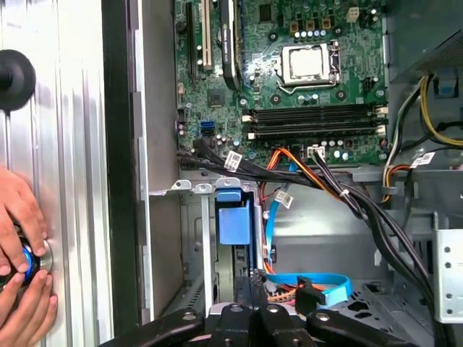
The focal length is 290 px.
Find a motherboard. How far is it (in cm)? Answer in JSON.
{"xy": [275, 74], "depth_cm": 34.0}
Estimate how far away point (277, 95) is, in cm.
33.9
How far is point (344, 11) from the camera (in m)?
0.33
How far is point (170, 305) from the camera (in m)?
0.29
